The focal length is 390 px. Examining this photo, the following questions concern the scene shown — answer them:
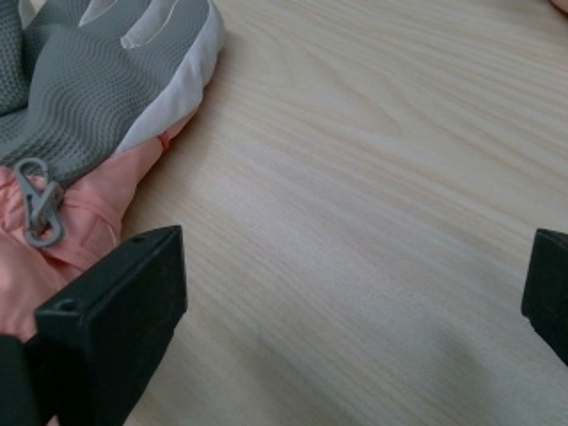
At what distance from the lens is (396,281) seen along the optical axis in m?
0.126

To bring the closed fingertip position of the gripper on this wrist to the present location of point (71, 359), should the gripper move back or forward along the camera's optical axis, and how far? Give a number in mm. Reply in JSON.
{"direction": "back", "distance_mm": 52}

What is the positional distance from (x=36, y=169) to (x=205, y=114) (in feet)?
0.235

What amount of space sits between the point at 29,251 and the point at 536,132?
0.190m

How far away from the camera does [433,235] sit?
0.439 ft

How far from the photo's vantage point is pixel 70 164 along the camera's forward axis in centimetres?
12.7

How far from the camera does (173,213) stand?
0.148 metres

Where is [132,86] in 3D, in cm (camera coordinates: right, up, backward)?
(-5.6, 4.7, -14.8)

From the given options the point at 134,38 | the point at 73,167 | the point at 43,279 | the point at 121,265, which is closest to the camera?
the point at 121,265

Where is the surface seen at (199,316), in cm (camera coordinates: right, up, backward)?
(-2.7, -3.3, -12.6)

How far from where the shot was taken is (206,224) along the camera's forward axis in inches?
5.68

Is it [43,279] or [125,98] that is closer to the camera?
[43,279]

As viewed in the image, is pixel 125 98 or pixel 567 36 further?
pixel 567 36

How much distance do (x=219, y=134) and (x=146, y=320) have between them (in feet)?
0.357

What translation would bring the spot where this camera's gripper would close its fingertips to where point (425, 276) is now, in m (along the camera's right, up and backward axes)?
(0.029, -0.015, -0.015)

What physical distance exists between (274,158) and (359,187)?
3.7cm

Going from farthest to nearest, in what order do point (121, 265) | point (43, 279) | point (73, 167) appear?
point (73, 167)
point (43, 279)
point (121, 265)

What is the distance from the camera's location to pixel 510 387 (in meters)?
0.106

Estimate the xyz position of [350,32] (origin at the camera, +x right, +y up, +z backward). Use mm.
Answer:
(35, 95, -201)

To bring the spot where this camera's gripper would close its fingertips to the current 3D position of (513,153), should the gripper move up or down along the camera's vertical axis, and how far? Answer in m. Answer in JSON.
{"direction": "up", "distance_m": 0.031}

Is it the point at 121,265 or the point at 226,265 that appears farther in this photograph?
the point at 226,265

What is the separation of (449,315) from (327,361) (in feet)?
0.136

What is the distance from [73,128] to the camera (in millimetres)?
131

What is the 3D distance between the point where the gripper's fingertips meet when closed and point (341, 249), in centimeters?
2.4

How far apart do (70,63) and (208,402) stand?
12.6 centimetres

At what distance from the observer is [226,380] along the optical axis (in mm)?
115

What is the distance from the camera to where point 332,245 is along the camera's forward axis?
0.443 feet
